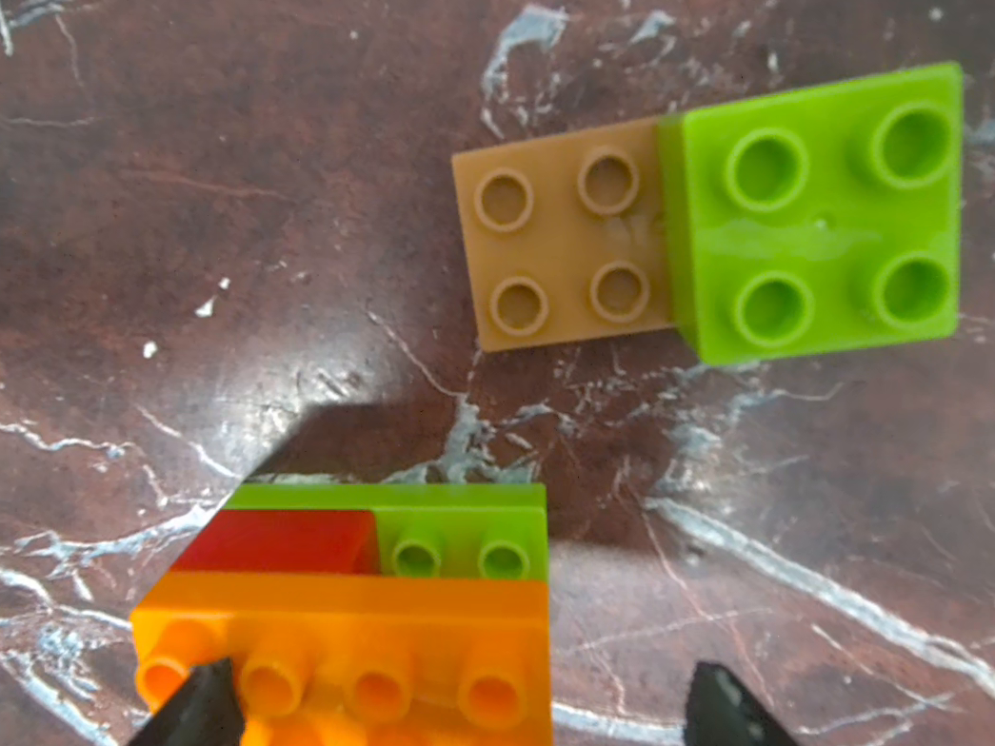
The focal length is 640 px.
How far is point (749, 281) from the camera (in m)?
0.080
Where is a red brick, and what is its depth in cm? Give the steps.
Location: (291, 541)
Edges: (195, 540), (377, 543)
Size in pixels = √((377 − 195)² + (543 − 540)²) = 182 px
True size ≈ 3.3 cm
Distance = focal length × true size ÷ size in pixels = 640 × 3.3 ÷ 182 = 11.6 cm
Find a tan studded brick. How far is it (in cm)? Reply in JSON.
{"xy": [556, 233], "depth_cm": 10.4}
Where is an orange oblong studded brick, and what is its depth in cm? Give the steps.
Location: (350, 660)
Edges: (141, 690), (550, 705)
Size in pixels = √((550 − 141)² + (705 − 690)²) = 409 px
True size ≈ 6.2 cm
Distance = focal length × true size ÷ size in pixels = 640 × 6.2 ÷ 409 = 9.7 cm
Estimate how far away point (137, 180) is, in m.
0.122
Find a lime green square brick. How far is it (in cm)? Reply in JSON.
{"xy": [825, 214], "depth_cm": 8.0}
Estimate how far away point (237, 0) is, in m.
0.111
